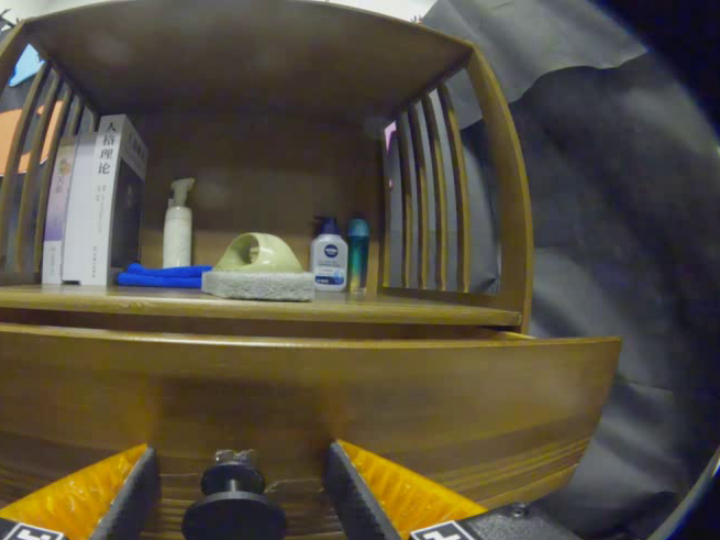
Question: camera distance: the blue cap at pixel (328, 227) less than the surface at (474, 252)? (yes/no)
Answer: Yes.

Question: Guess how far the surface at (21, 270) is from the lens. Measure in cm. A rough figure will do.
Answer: 28 cm, roughly.

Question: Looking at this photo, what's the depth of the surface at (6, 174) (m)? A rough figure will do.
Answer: Its depth is about 0.24 m.

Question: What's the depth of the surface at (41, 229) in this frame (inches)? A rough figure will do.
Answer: 13 in from the camera.

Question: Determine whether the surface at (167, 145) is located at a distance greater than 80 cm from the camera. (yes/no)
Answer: No.

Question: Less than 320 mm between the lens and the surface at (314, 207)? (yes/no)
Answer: No.

